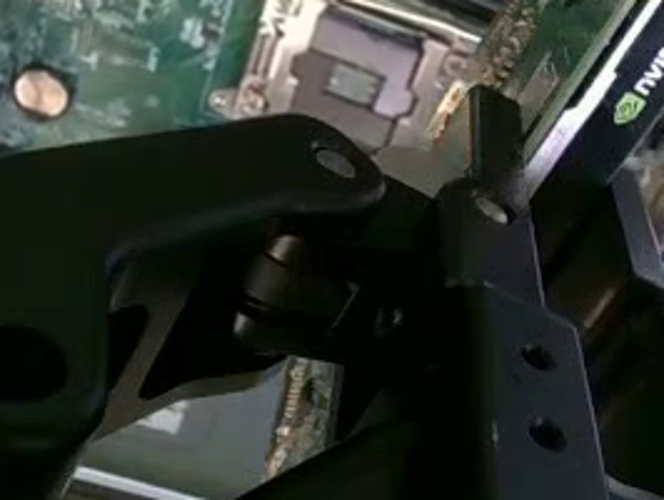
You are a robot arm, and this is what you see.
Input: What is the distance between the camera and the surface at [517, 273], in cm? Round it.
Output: 11 centimetres
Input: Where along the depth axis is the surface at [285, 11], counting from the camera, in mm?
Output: 376 millimetres
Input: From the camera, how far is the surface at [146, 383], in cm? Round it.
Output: 10 centimetres
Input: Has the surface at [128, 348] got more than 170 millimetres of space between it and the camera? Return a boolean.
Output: false
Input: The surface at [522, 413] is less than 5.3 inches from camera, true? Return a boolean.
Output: true
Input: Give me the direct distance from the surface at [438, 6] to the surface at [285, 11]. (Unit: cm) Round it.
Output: 6 centimetres
